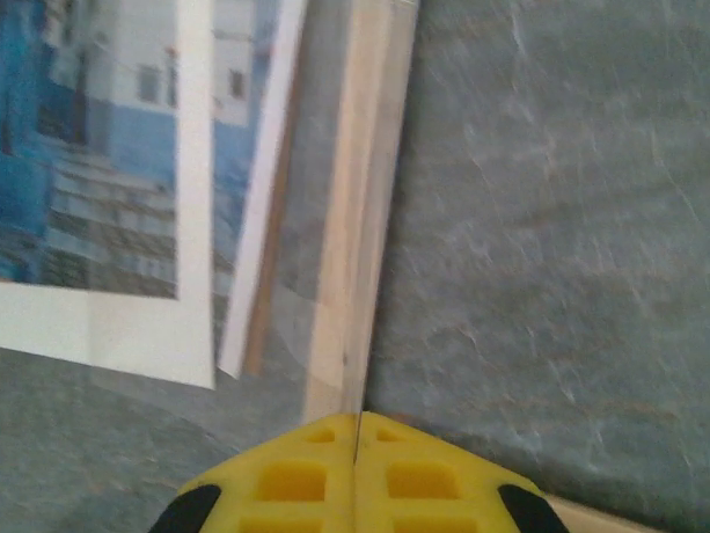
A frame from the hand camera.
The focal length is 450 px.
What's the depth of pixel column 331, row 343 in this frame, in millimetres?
228 millimetres.
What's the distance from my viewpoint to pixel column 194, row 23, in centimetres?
25.0 centimetres.
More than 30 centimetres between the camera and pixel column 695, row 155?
No.
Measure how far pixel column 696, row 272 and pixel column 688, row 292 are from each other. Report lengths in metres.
0.008 metres.
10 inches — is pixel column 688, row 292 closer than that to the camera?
Yes.
